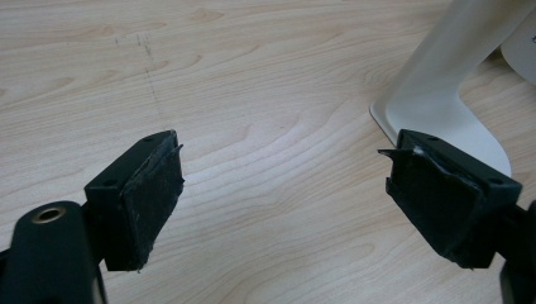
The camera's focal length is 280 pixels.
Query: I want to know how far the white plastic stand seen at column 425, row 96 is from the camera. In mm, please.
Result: Close to 267mm.
